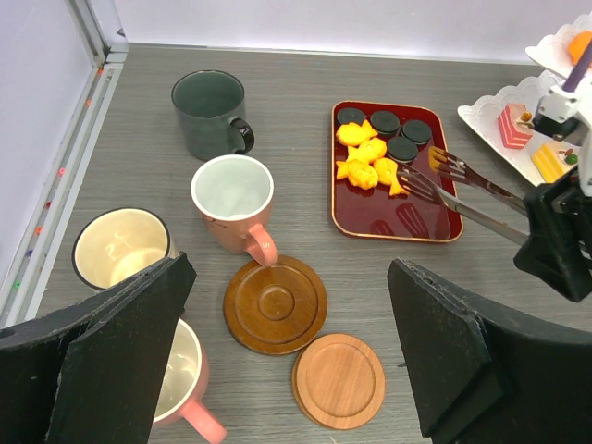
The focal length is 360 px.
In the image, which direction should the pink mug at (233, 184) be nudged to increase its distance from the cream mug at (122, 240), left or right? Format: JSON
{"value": "right"}

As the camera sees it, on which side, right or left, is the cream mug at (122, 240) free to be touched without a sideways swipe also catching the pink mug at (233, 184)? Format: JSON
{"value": "left"}

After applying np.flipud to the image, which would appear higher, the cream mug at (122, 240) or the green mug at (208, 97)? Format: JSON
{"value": "the cream mug"}

